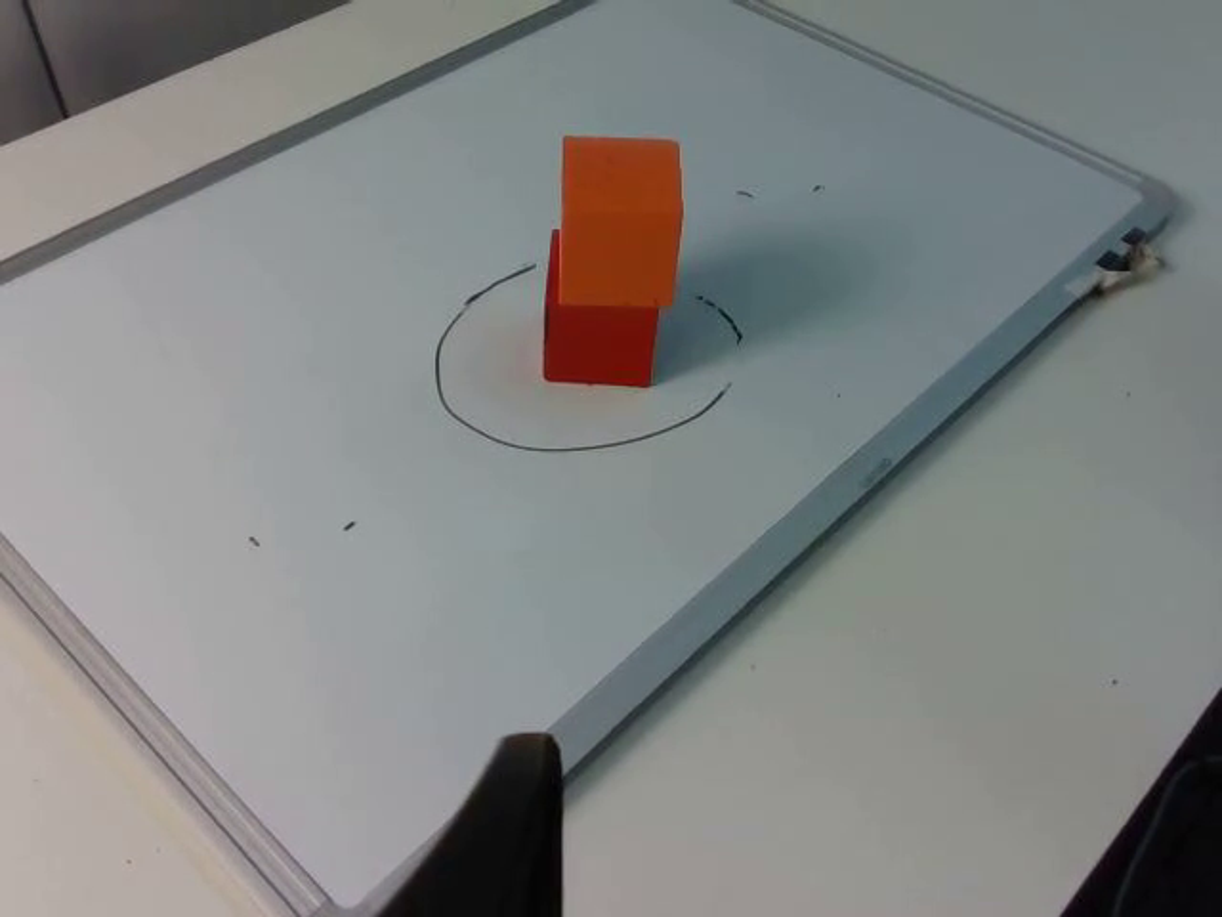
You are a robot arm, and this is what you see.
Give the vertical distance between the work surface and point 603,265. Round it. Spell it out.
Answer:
three inches
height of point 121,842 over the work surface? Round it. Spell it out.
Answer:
zero inches
